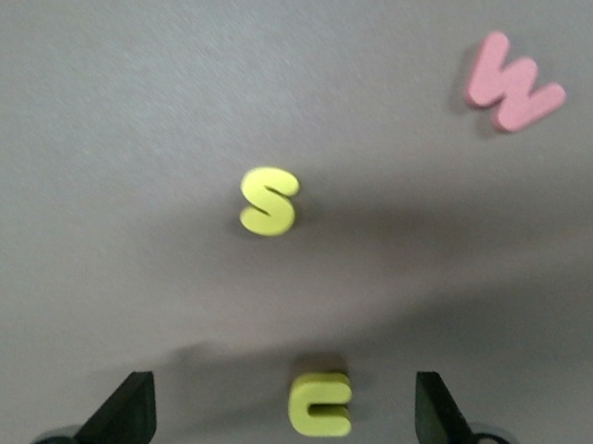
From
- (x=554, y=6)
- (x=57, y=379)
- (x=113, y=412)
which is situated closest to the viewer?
(x=113, y=412)

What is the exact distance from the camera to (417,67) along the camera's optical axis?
159 millimetres

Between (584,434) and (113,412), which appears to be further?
(584,434)

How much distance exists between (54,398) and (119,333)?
0.039m

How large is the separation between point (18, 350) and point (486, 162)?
19.6cm

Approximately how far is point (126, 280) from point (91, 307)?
0.018 meters

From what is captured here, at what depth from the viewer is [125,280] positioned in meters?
0.174

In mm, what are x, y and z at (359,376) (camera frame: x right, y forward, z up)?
(25, 178, -62)

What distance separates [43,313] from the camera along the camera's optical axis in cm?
17.6

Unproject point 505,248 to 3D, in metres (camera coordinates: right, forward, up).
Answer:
(0.081, 0.169, -0.010)

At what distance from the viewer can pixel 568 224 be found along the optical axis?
6.57 inches

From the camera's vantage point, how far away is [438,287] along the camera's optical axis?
0.172m

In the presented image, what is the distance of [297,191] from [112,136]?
71 millimetres

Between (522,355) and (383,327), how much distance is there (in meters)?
0.059

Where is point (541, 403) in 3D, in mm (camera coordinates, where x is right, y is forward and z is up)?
(101, 179, -75)

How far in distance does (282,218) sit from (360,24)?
7.5cm

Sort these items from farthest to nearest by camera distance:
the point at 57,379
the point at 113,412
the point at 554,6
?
1. the point at 57,379
2. the point at 554,6
3. the point at 113,412

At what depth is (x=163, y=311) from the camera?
0.575 ft

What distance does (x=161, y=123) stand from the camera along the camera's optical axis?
0.164 metres

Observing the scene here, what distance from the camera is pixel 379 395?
18.0cm

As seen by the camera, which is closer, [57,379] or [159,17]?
[159,17]

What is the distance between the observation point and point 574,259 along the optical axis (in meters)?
0.169

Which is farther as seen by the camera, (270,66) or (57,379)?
(57,379)
